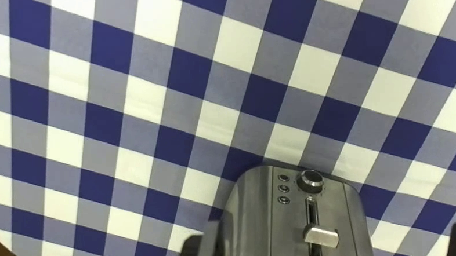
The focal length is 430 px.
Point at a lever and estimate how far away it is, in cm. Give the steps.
Pixel: (322, 236)
Edges: (303, 232), (338, 239)
Size in pixels = √((338 - 303)² + (239 - 232)²) = 36 px
True size ≈ 3.2 cm
Depth = focal length · true size / size in pixels = 430 · 3.2 / 36 = 38.2 cm
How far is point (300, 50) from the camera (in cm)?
42.2
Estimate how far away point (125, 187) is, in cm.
51.7
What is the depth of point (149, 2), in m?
0.405
